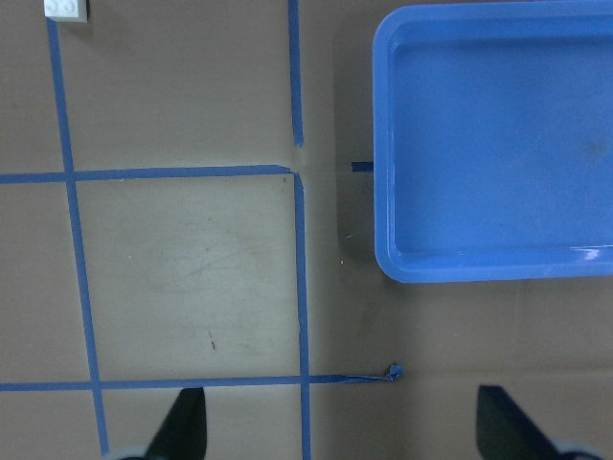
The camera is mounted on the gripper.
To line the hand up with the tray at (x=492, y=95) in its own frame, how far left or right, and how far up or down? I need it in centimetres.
right: 17.1cm, then up: 16.2cm
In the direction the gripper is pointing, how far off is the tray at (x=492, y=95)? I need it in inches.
around 12.2in
